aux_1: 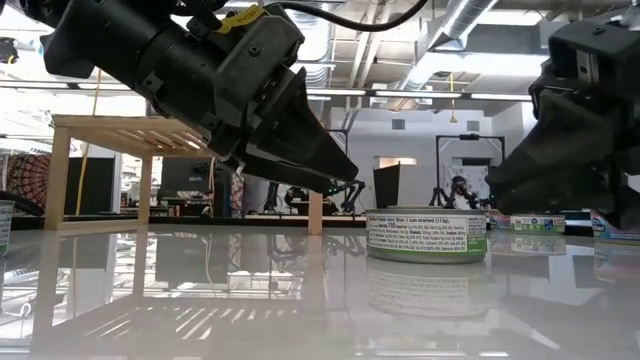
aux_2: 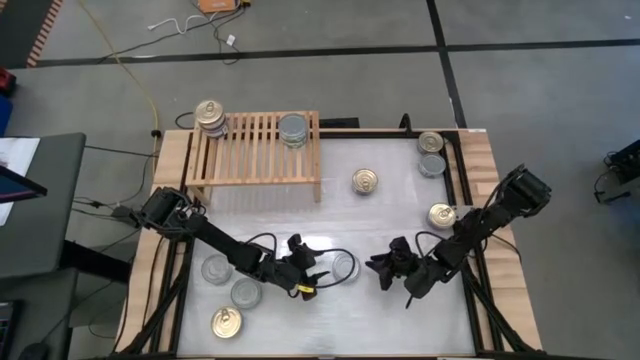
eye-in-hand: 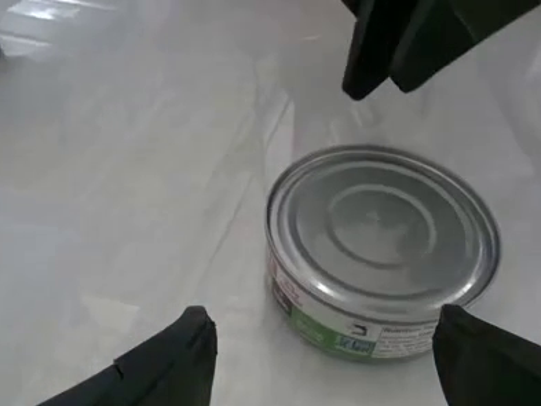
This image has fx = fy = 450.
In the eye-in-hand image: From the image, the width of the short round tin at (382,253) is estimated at 8.1 cm.
